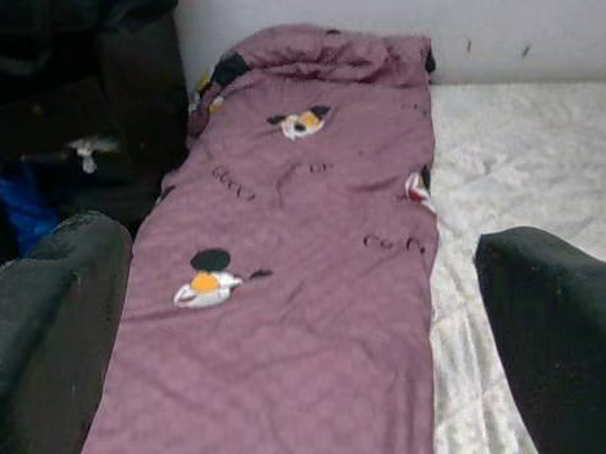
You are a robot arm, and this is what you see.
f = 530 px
From the viewpoint of this photo, pixel (436, 119) is 109.4 centimetres away.
Measured from the camera, the closer of pixel (243, 267) and pixel (62, 91) is pixel (243, 267).
The front-to-back separation from pixel (392, 336) back to pixel (328, 241) is 15.0 centimetres.
The segment joining pixel (436, 119) and pixel (243, 267) has a length of 58.8 centimetres.
